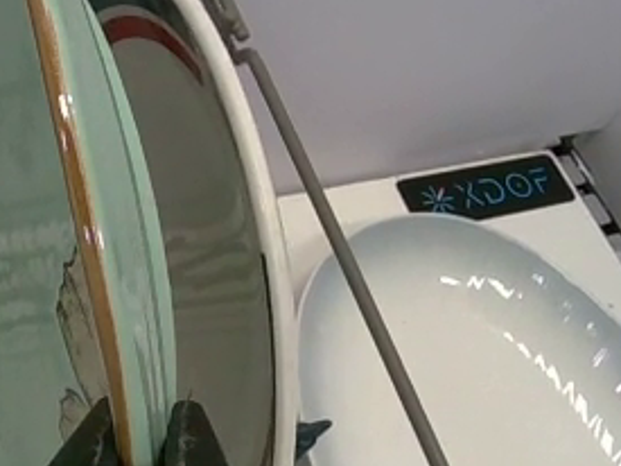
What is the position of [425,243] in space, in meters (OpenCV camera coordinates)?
(0.055, 0.006, 0.447)

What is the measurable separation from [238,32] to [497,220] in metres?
0.264

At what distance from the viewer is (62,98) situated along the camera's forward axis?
0.117m

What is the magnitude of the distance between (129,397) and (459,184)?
0.421 m

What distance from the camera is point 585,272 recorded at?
0.514 m

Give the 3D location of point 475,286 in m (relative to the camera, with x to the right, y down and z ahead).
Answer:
(0.081, 0.027, 0.456)

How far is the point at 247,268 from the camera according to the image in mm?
183

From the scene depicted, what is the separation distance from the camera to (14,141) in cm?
16.4

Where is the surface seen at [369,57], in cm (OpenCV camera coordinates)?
(2.5, -7.8, 41.8)

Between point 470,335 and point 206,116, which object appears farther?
point 470,335

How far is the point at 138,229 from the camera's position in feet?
0.409

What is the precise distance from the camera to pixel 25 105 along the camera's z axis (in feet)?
0.510

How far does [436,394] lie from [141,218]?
1.047 feet

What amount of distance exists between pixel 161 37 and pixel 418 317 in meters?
0.252

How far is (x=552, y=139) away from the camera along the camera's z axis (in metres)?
0.572

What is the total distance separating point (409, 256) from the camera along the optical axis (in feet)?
1.455

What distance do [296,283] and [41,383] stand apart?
0.263 m

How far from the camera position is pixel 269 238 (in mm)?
174

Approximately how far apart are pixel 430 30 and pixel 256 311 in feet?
0.884
